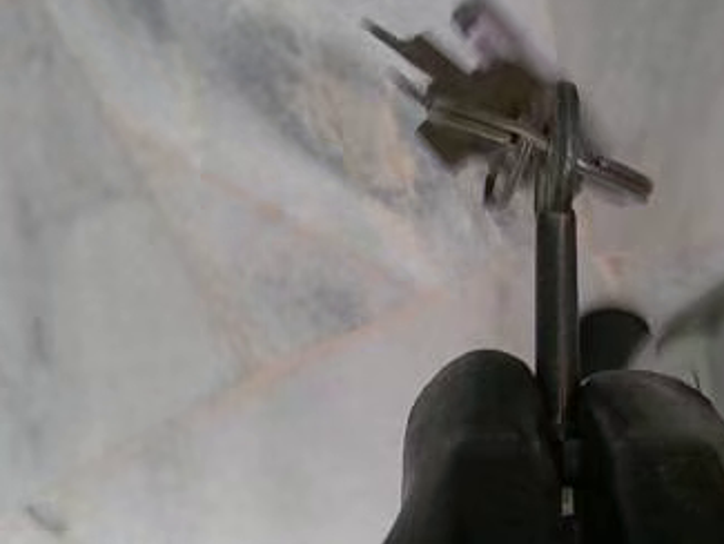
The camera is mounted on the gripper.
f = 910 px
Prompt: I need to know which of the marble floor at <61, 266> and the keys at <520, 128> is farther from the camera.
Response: the marble floor

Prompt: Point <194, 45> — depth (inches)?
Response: about 25.8 inches

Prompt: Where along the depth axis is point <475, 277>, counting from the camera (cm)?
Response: about 61.5 centimeters

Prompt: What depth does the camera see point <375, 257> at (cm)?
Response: about 62.8 centimeters

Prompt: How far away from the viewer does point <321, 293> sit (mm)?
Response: about 635 millimeters

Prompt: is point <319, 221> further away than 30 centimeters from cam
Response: yes

